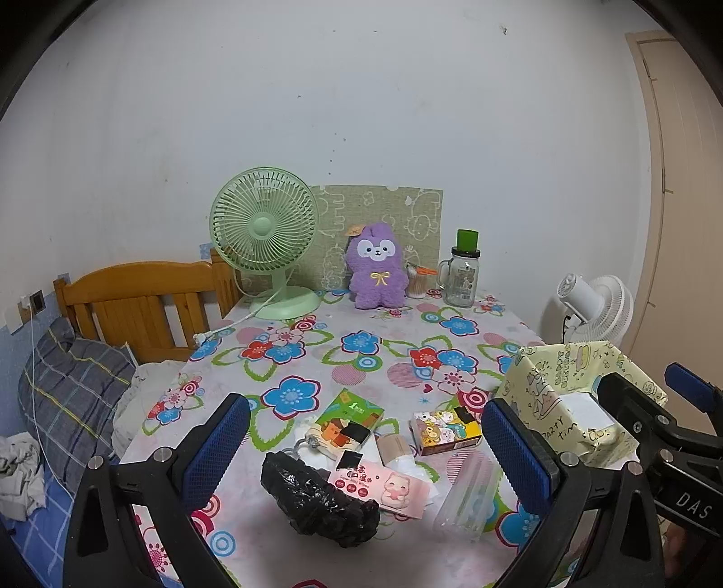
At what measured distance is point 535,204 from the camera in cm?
70.2

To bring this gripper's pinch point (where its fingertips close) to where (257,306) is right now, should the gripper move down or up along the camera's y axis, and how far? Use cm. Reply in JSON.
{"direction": "up", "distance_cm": 5.8}

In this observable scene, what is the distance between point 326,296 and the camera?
72.1 centimetres

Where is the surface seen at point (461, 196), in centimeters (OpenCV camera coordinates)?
(26.9, -33.2, 69.2)

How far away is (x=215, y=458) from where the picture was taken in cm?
7.4

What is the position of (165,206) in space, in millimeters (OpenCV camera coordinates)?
(-584, -322, 615)

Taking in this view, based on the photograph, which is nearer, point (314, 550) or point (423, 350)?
point (314, 550)

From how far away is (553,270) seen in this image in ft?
2.611

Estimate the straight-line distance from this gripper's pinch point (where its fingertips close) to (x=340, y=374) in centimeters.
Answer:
30.3

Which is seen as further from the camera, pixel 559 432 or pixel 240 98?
pixel 240 98

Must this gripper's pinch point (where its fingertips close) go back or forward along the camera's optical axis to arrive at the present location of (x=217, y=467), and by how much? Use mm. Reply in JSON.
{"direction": "back", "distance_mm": 56}

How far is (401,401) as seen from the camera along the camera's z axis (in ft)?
1.212

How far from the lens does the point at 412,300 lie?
70.3 cm

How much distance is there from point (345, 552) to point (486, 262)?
31.49 inches

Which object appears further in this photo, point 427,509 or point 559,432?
point 427,509

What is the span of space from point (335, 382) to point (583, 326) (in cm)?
80.5

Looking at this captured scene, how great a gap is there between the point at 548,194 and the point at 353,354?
0.791 m

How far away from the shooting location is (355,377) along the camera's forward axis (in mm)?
418

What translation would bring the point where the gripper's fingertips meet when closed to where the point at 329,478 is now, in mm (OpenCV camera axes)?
(-32, 111, 90)

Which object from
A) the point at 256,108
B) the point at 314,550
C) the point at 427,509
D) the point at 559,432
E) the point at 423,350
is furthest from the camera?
the point at 256,108

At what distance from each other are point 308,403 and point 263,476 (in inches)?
6.56

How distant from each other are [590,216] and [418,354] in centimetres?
88.3

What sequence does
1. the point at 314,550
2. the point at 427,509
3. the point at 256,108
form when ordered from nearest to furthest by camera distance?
the point at 314,550 → the point at 427,509 → the point at 256,108

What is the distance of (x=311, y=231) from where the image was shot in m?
0.526

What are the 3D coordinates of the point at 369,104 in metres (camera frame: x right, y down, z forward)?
(0.013, -0.551, 0.570)

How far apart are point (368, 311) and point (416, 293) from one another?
6.05 inches

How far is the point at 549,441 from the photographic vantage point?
211mm
